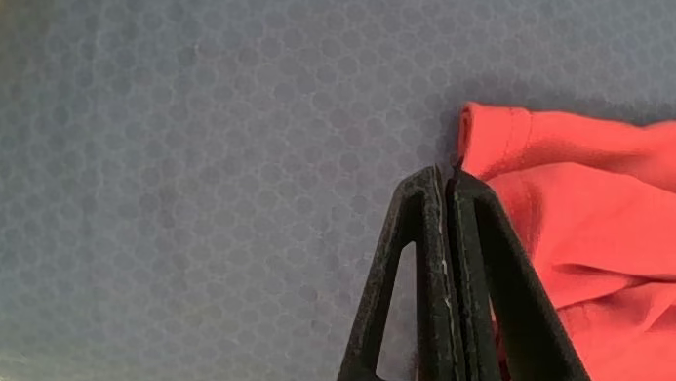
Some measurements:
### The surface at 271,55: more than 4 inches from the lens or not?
yes

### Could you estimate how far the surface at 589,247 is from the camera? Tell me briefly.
Looks like 8.5 inches.

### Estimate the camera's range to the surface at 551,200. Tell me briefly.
Approximately 8.0 inches.

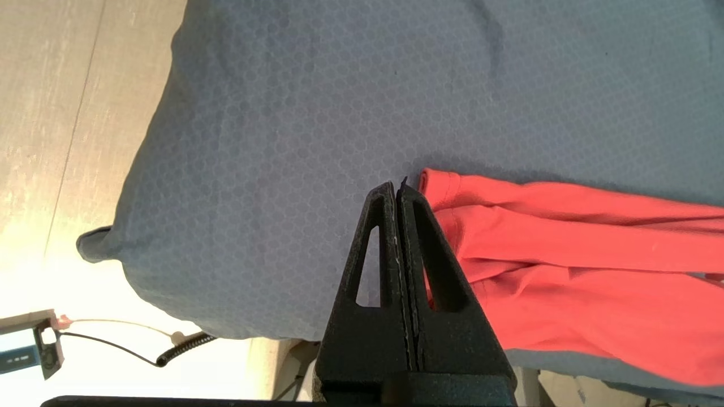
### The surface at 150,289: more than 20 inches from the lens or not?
no

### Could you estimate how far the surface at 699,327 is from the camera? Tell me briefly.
Looks like 11.3 inches.

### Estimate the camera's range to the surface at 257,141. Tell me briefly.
Approximately 8.4 inches.

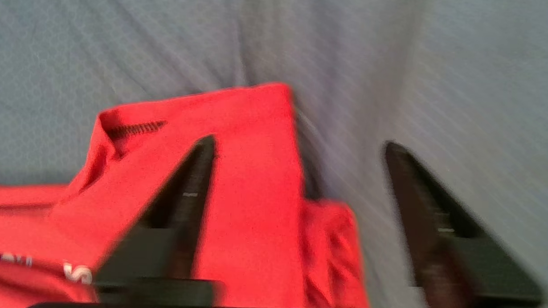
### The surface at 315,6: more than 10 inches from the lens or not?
no

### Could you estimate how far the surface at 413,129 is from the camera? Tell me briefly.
Looks like 6.7 inches.

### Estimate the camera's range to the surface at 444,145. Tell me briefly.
Approximately 6.6 inches.

